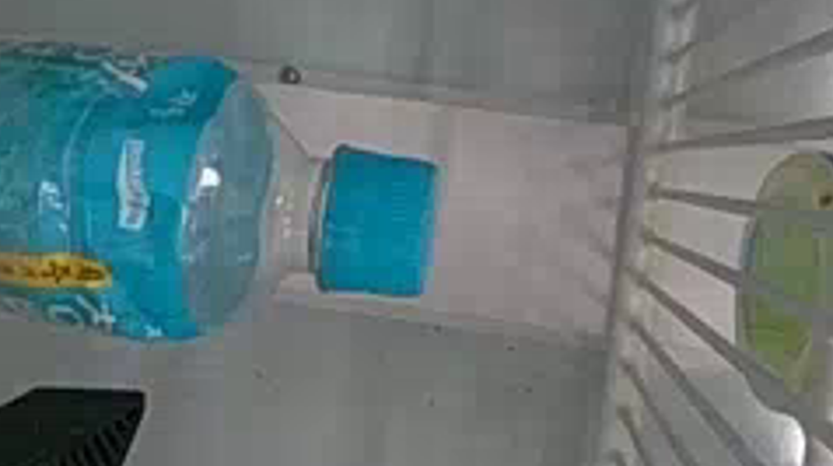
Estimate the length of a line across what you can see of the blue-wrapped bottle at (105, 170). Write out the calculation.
Actual size ≈ 5.8 cm
Edge pixels: (90, 323), (118, 54)
Apparent size = √((118 − 90)² + (323 − 54)²) = 270 px
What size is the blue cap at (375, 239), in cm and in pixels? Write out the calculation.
Actual size ≈ 2.9 cm
Edge pixels: (370, 294), (385, 154)
Apparent size = √((385 − 370)² + (294 − 154)²) = 141 px
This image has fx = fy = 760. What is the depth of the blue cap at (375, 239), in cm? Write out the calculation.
Distance = focal length × actual size / apparent size = 760 × 2.9 / 141 = 15.6 cm
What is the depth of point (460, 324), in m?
0.316
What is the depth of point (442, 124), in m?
0.309
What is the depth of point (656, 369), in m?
0.284
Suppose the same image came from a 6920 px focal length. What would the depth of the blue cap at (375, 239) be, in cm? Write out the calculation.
Distance = focal length × actual size / apparent size = 6920 × 2.9 / 141 = 142.3 cm
